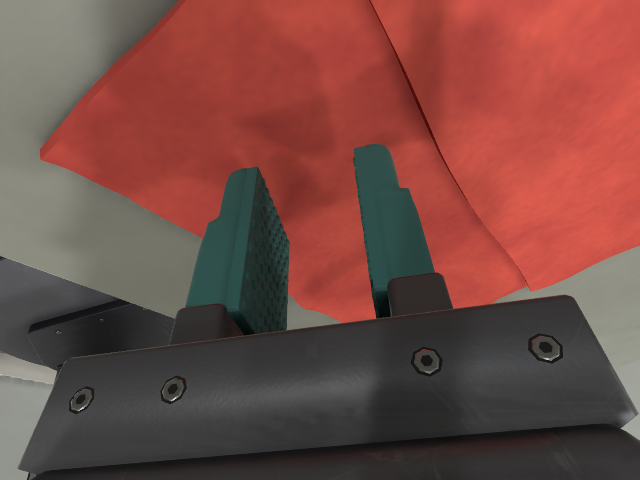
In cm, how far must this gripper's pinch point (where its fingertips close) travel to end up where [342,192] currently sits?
4.0

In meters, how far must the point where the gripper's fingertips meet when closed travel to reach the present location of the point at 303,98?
0.035

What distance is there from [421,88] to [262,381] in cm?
11.1

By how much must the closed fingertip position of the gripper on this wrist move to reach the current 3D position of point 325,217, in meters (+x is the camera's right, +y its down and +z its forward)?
(0.003, 0.003, 0.048)

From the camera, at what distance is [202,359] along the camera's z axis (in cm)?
6.9

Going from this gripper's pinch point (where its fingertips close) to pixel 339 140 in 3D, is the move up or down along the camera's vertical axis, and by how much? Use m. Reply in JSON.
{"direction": "up", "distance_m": 0.025}

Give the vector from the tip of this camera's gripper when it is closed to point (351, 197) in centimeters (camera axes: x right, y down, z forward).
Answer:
(1.5, -0.6, 4.1)

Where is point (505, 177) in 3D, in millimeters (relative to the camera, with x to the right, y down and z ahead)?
(86, -29, 178)

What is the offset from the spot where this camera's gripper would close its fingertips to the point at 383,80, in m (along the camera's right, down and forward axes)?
(0.023, -0.042, 0.001)

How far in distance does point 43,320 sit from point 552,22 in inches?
30.10

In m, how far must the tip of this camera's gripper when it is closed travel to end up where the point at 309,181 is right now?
0.033

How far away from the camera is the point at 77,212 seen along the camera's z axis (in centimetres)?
15.3

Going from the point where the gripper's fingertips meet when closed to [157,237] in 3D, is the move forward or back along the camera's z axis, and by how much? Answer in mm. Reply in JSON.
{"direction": "forward", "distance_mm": 41}

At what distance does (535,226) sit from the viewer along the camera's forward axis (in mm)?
214

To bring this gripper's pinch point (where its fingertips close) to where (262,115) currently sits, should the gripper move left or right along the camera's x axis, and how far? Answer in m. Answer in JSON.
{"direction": "left", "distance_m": 0.019}

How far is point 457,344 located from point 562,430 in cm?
1.7

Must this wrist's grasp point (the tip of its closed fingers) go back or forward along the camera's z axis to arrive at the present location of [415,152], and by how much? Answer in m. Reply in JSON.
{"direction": "forward", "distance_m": 0.029}

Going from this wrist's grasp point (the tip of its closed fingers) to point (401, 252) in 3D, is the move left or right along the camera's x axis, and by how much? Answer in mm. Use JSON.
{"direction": "right", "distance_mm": 19}

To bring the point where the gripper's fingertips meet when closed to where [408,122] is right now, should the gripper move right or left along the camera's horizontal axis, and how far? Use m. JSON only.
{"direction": "right", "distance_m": 0.035}

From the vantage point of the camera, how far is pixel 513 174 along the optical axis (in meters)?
0.178
